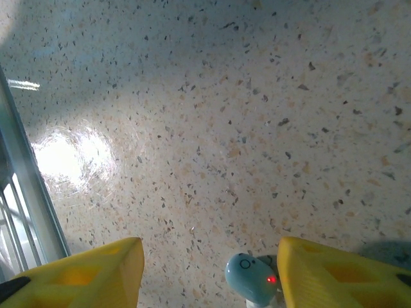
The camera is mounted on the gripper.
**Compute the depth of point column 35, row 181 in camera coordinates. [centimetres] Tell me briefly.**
21.9 cm or so.

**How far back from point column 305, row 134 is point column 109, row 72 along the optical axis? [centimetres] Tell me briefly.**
About 5.8 cm further away.

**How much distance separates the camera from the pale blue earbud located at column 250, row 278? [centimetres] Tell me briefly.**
9.9 cm or so.

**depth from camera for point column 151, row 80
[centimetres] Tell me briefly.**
It's about 13.3 cm away.

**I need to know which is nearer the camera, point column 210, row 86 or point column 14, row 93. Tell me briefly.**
Going with point column 210, row 86.

